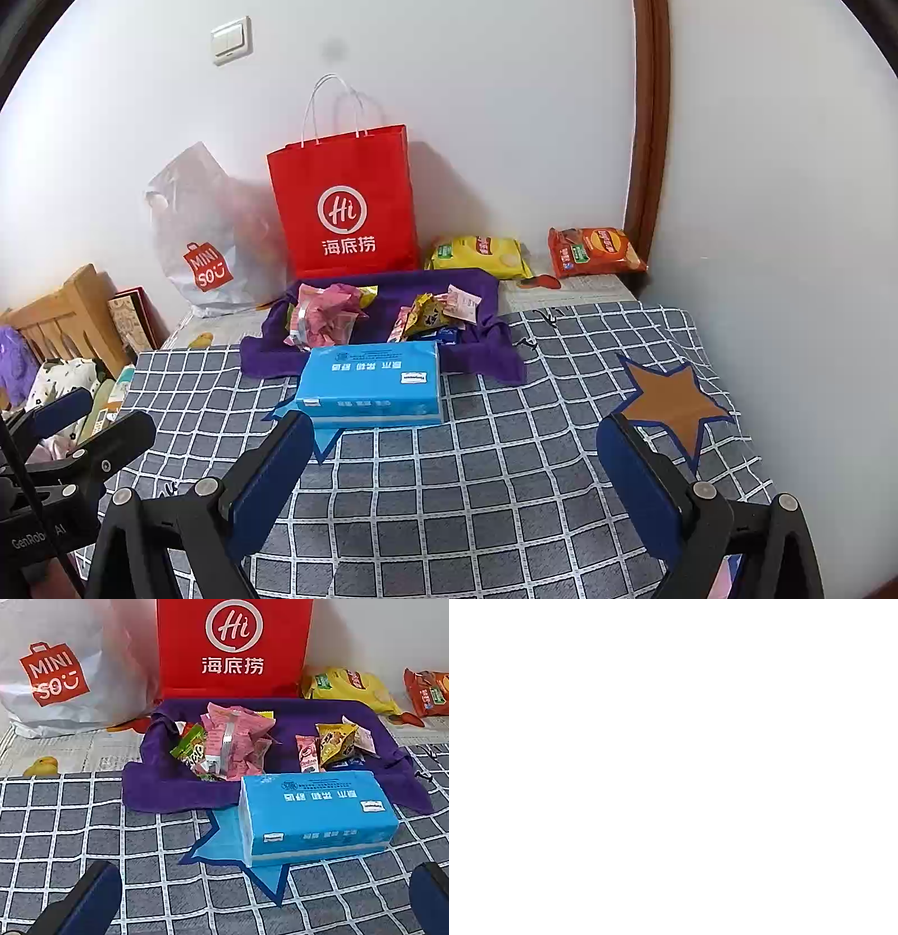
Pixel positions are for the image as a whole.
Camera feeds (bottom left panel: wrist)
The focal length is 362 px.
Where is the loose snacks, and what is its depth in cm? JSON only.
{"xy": [237, 744], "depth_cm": 39.8}
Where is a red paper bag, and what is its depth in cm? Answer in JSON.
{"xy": [237, 621], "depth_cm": 50.3}
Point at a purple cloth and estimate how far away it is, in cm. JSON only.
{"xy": [178, 785], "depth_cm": 39.8}
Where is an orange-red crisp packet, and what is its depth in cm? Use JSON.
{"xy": [445, 694], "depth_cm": 68.6}
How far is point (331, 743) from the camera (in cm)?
47.1
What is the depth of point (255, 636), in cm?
52.2
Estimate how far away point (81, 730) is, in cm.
52.6
